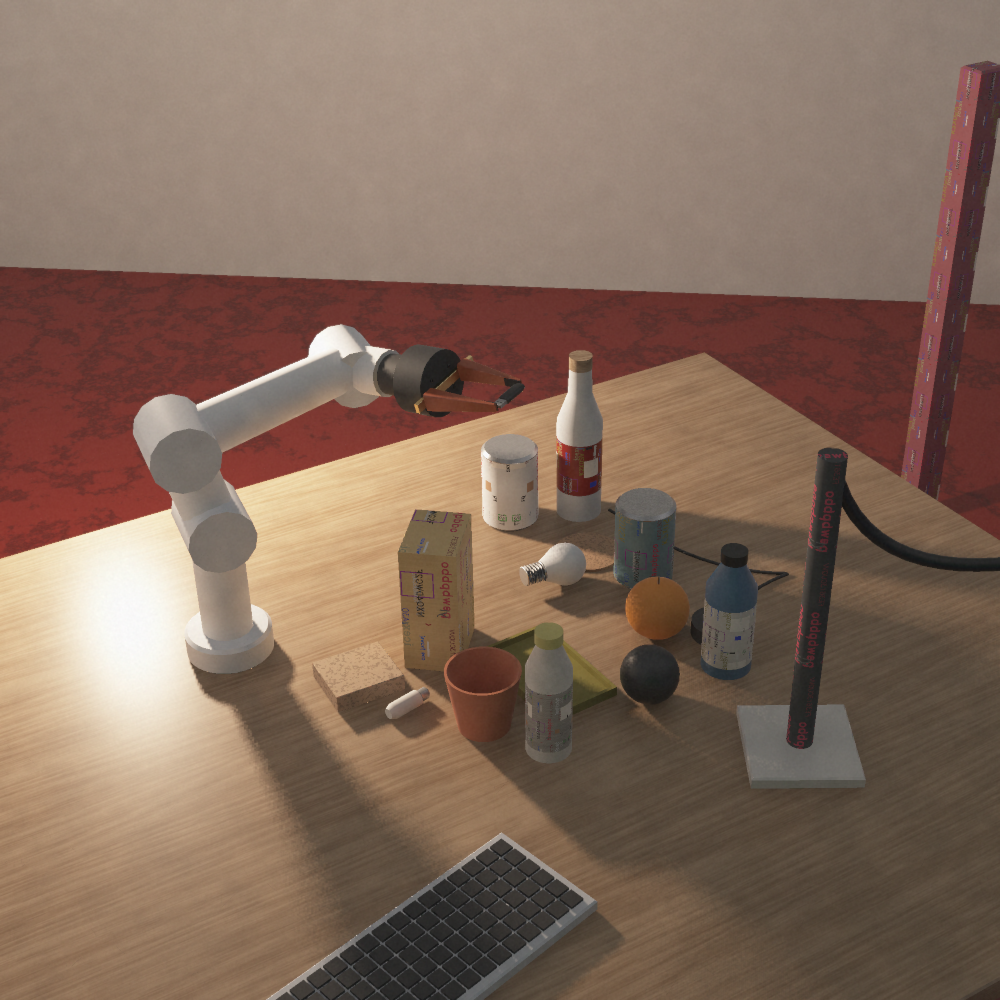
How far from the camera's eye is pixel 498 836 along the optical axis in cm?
151.0

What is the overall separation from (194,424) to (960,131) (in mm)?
1674

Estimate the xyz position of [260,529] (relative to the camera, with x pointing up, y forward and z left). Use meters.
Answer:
(-0.039, 2.016, 0.318)

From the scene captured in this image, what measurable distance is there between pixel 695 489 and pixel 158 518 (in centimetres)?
72.9

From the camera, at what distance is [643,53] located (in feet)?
12.362

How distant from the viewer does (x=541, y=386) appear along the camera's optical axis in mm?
3649

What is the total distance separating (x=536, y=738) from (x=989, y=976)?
0.499 metres

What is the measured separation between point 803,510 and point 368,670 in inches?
26.02

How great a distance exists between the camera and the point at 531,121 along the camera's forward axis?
3896mm

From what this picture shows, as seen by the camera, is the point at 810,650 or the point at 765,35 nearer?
the point at 810,650

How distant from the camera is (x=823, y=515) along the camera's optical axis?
4.776 feet

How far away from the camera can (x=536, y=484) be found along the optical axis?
198.6cm

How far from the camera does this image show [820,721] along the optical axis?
164.8cm

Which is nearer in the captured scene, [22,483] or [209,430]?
[209,430]

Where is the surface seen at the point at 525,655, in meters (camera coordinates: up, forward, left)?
(-0.181, 1.773, -0.030)

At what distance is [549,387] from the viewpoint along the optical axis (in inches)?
143.47

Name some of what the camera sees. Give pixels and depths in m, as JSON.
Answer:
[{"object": "keyboard", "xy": [454, 933], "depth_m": 1.405}, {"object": "bottle", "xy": [729, 616], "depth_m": 1.686}]

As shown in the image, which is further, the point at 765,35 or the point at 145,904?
the point at 765,35
